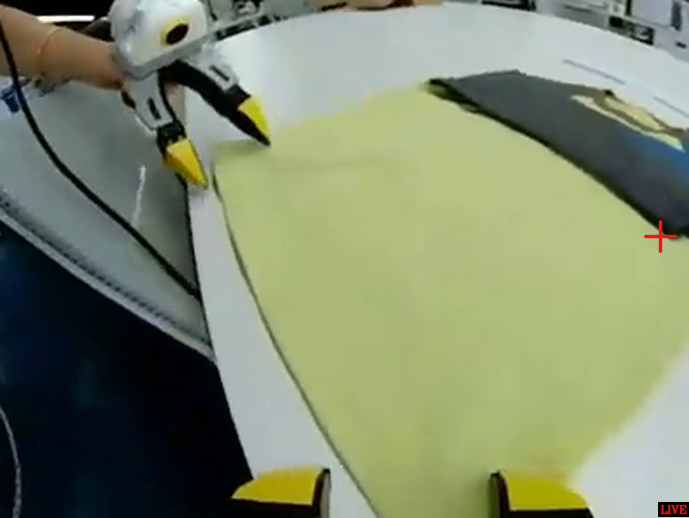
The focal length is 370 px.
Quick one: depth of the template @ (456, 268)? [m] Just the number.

0.177

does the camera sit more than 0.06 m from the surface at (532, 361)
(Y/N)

Y

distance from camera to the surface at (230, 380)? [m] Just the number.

0.161

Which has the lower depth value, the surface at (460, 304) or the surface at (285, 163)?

surface at (460, 304)

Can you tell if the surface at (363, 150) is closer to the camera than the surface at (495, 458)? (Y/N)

N

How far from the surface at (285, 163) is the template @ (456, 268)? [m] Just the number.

0.179

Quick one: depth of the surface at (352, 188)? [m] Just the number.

0.248

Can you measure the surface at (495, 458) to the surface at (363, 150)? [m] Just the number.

0.236

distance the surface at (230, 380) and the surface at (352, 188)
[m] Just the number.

0.146

